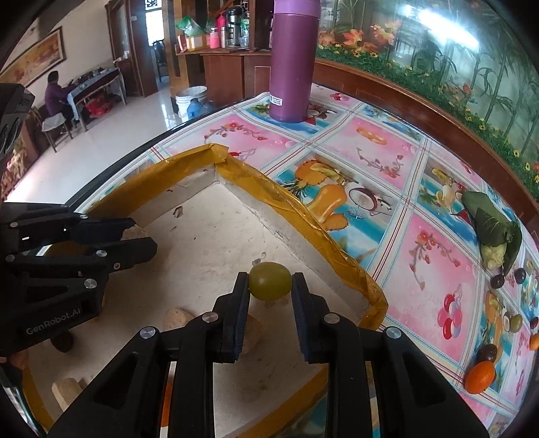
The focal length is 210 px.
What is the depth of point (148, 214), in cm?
16.4
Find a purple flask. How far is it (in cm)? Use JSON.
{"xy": [294, 83], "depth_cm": 24.4}
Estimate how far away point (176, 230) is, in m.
0.167
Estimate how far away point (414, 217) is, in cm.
19.0
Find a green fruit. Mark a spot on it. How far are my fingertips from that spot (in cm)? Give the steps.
Where the fingertips would meet: pixel (269, 281), depth ≈ 12.9 cm
Green fruit: pixel (270, 280), depth ≈ 11.1 cm
Forward = object depth - fingertip depth = 11.1 - 12.9 = -1.8 cm
Right of the fingertips ≈ 0.0 cm
Down from the fingertips ≈ -0.6 cm
Distance = √(forward² + right² + down²) = √((-1.8)² + 0.0² + (-0.6)²) = 1.9 cm
